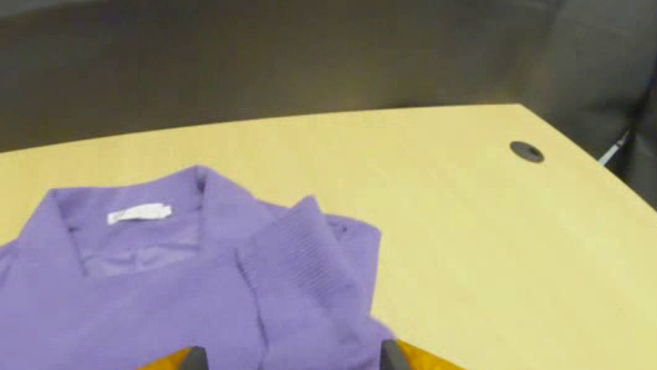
Which is closer to where the photo was taken from, point 174,168 or point 291,345? point 291,345
What depth does the camera see point 612,344 at (meters)? Round it. 0.26 m
Give the depth of point 607,173 relative to the camera. In meters, please. Round it. 0.51 m
